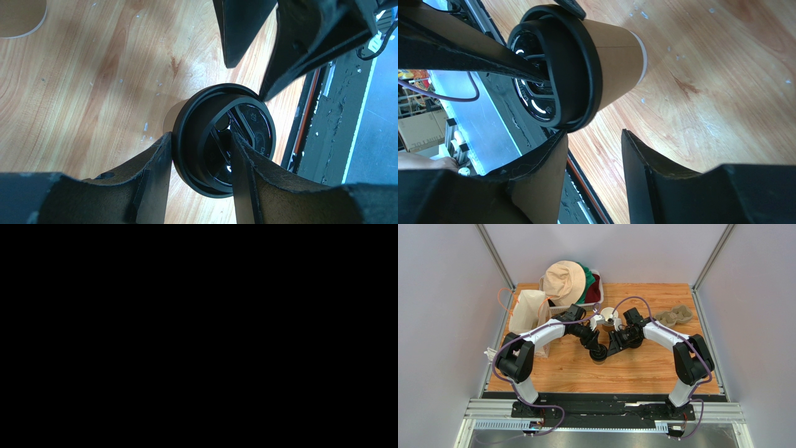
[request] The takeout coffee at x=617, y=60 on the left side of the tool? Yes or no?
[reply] no
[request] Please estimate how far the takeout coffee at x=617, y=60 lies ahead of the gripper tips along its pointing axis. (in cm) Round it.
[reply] around 3 cm
